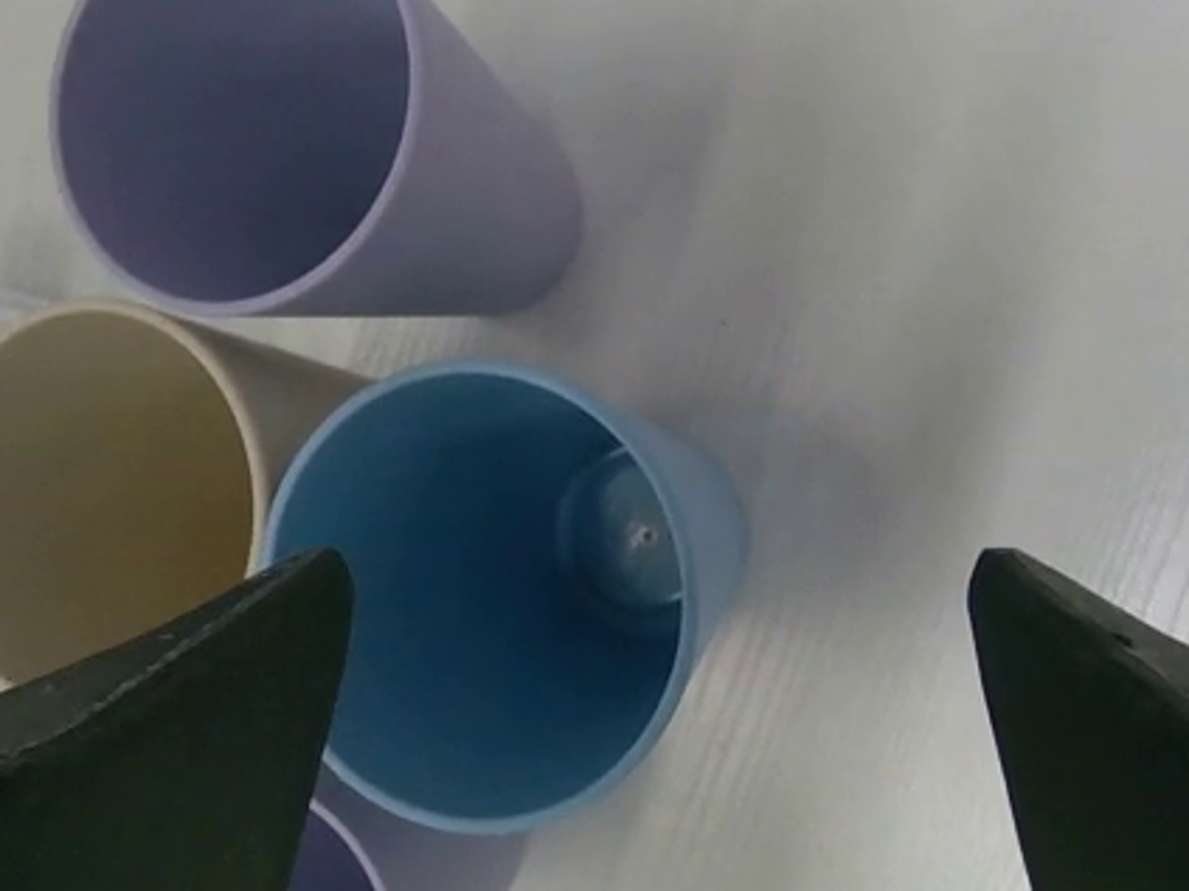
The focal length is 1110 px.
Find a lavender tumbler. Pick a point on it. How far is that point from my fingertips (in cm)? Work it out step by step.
Where the fingertips would meet: at (658, 569), depth ≈ 14.9 cm
Lavender tumbler: at (282, 136), depth ≈ 28.1 cm
Forward = object depth - fingertip depth = 28.1 - 14.9 = 13.2 cm
Right of the fingertips ≈ -9.9 cm
Down from the fingertips ≈ -9.3 cm
Total distance = √(forward² + right² + down²) = √(13.2² + (-9.9)² + (-9.3)²) = 18.9 cm
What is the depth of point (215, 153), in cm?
26.2
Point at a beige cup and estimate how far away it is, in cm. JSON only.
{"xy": [113, 451], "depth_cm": 26.6}
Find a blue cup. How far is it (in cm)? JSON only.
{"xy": [546, 552], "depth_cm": 32.0}
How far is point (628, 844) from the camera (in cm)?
32.6
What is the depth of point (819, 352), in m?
0.31
